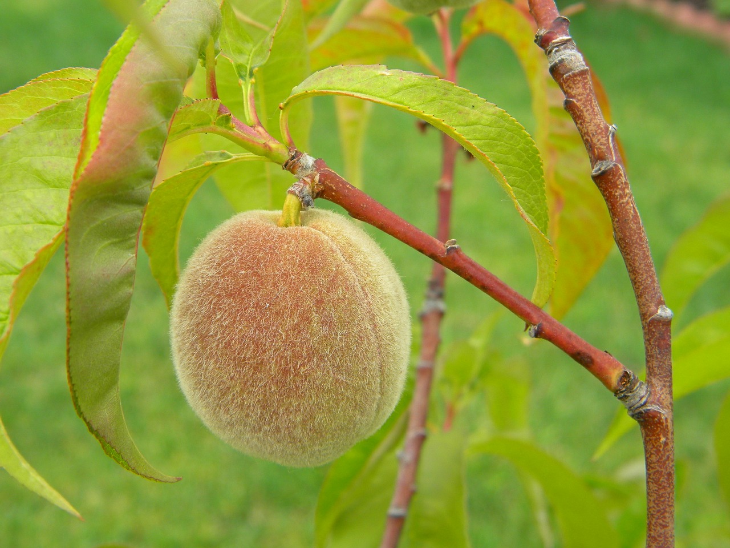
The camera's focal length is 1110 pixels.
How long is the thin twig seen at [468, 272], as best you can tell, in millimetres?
roughly 78 millimetres

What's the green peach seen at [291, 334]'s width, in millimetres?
roughly 46 millimetres

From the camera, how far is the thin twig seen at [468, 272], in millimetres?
roughly 206 millimetres

